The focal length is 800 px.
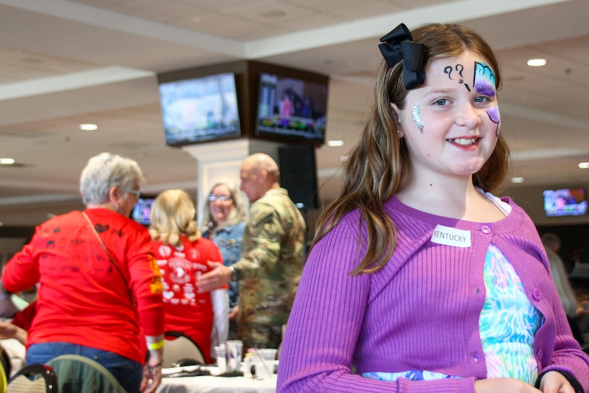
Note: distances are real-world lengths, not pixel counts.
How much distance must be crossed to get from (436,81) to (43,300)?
2.67 meters

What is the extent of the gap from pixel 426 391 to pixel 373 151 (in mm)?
452

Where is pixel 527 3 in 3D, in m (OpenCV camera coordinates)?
(1.71, -1.41, 5.82)

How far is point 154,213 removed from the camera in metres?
5.09

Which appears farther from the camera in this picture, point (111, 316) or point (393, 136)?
point (111, 316)

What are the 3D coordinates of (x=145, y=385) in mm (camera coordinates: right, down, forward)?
(-656, 831, 3506)

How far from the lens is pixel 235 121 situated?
7.71 m

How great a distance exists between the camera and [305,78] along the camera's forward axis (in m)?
7.97

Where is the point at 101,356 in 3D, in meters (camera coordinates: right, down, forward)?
(-0.83, 0.69, 3.43)

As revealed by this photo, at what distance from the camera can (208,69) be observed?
7.72 metres

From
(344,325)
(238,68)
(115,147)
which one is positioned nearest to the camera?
(344,325)

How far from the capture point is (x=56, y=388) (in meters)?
2.91

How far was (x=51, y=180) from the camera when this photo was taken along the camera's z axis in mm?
18500

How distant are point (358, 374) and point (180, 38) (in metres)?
5.96

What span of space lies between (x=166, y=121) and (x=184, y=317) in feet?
12.1

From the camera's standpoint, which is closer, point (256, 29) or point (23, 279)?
point (23, 279)

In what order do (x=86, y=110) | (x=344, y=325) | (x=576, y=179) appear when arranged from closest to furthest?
1. (x=344, y=325)
2. (x=86, y=110)
3. (x=576, y=179)

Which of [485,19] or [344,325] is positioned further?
[485,19]

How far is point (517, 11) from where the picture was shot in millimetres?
5918

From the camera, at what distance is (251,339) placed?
466 centimetres

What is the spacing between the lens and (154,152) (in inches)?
561

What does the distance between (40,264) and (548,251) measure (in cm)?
352

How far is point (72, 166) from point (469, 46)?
50.8ft
